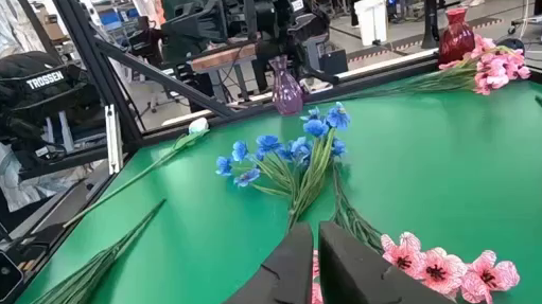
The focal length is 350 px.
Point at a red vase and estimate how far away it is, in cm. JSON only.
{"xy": [458, 42], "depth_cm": 63.1}
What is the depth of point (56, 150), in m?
0.802
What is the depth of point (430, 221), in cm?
30.5
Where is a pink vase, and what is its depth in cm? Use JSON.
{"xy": [289, 101], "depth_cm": 68.2}
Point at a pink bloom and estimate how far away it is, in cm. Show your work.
Position in the image: (488, 278)
Edges: (464, 299), (507, 261)
Size in the image = sqrt((507 - 464)^2 + (299 - 261)^2) = 57 px
Actual size: about 4.0 cm
Depth = focal length * actual size / size in the image = 350 * 4.0 / 57 = 24.6 cm
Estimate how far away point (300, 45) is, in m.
0.665
